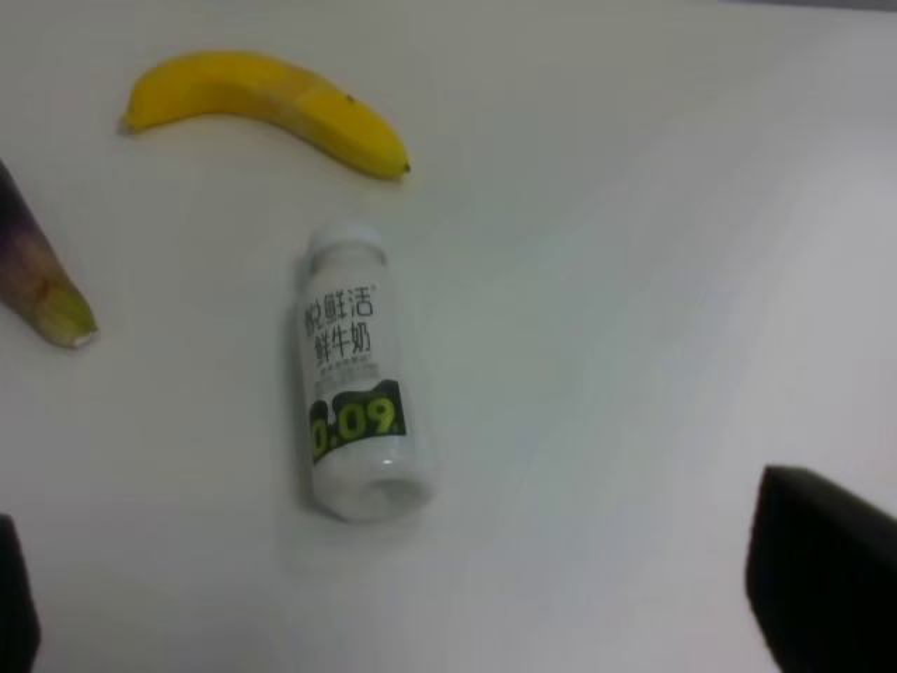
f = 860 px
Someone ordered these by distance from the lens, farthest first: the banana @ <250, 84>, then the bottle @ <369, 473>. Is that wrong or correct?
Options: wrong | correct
correct
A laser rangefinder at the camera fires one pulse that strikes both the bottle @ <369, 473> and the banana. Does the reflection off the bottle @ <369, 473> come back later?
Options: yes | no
no
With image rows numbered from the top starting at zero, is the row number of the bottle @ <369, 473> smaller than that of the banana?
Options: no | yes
no
